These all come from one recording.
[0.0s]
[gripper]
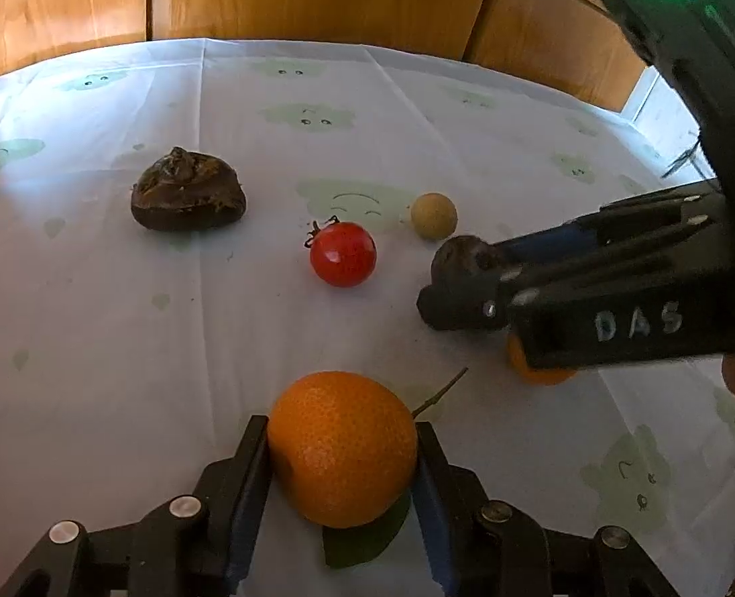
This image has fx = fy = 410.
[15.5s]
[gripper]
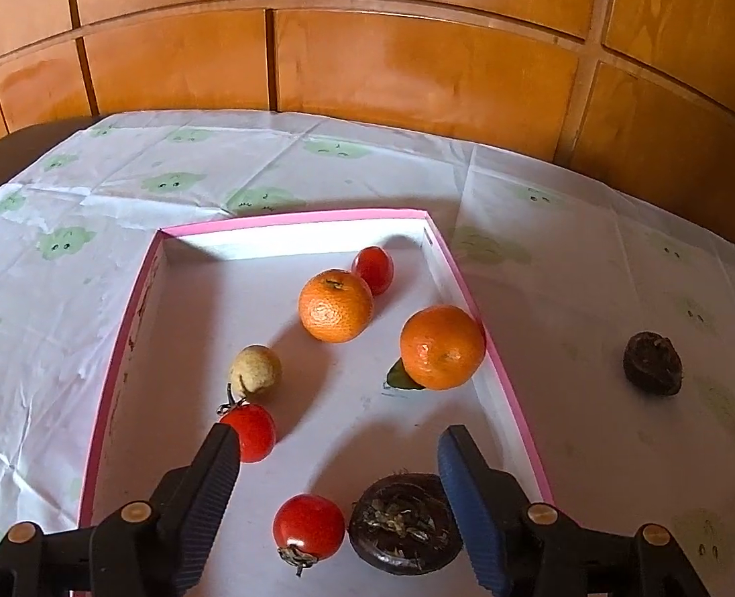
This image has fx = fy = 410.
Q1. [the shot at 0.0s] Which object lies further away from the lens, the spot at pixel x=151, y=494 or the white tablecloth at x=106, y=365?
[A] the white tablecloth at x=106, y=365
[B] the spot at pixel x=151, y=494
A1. [A]

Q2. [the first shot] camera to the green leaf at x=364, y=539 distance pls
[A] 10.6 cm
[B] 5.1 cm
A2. [A]

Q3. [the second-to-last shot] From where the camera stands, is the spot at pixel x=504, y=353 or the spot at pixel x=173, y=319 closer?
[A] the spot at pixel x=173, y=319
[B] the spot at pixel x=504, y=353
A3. [A]

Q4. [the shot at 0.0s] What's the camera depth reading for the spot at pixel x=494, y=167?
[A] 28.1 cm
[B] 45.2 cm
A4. [A]

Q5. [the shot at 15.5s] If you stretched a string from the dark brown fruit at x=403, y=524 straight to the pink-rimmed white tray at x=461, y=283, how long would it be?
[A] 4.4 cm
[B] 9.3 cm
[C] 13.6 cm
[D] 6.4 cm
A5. [C]

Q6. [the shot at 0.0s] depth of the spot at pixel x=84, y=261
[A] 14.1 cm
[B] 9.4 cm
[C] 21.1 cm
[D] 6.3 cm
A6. [A]

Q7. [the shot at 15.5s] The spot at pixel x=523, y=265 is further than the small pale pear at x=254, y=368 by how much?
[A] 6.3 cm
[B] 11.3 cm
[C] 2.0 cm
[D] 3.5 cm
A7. [B]

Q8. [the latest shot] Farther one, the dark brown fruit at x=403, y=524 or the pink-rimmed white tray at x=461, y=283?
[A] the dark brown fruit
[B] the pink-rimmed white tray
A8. [B]

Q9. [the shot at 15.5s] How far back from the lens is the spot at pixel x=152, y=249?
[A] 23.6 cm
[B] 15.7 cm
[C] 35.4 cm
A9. [A]

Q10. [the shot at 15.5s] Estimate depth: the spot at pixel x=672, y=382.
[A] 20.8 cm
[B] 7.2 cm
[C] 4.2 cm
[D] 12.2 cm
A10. [A]

